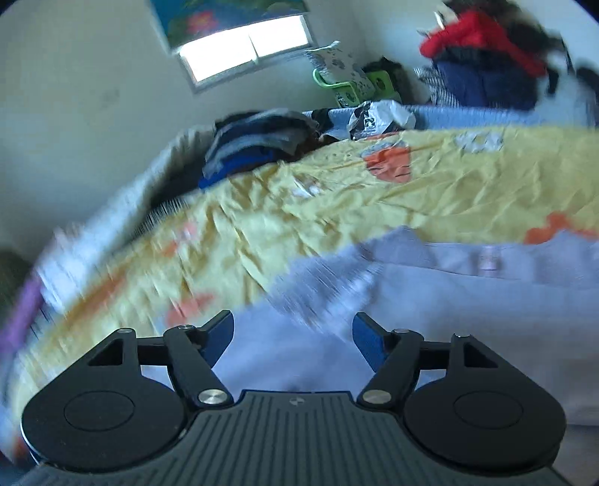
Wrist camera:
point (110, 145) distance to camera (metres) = 1.541
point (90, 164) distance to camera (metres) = 1.514
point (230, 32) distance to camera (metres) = 1.623
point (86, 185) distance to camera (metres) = 1.545
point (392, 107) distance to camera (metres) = 0.632
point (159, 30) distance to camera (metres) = 1.347
